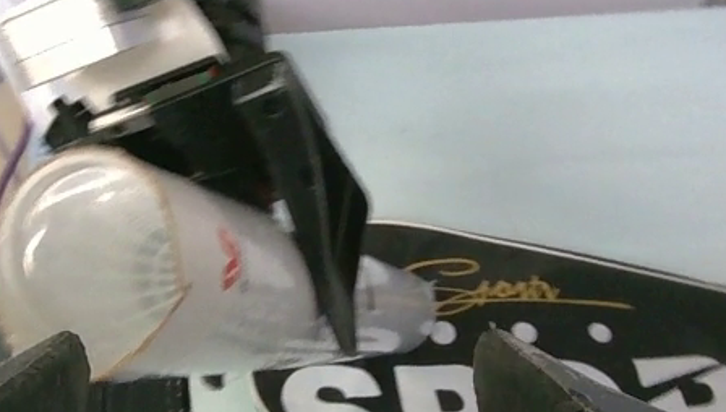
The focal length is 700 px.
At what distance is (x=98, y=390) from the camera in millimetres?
500

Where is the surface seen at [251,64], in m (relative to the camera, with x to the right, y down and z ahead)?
(-0.042, -0.052, 0.260)

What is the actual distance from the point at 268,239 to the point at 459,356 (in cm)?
32.5

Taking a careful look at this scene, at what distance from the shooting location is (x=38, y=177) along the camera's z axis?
0.190 metres

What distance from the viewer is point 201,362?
0.215 metres

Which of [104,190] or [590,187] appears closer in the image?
[104,190]

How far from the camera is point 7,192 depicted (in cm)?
61.7

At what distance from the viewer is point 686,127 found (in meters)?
0.784

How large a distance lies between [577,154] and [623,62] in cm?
17.5

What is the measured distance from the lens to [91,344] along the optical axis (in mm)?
182

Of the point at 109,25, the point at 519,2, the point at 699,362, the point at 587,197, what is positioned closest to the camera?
the point at 109,25

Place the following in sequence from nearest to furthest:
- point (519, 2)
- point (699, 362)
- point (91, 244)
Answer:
point (91, 244) → point (699, 362) → point (519, 2)

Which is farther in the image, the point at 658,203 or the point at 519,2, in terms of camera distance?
the point at 519,2

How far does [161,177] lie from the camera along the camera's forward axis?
0.192 meters

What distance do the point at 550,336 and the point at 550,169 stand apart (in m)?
0.203

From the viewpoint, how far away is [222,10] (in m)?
0.313

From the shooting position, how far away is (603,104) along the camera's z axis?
2.603ft

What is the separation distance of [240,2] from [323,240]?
123 mm

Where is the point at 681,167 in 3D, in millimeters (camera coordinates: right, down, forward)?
(315, -36, 743)

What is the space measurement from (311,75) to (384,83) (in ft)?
0.261

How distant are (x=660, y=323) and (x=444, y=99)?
0.313 metres

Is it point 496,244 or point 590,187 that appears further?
point 590,187

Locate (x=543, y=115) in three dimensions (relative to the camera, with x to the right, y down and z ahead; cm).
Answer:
(18.7, -9.3, 77.1)
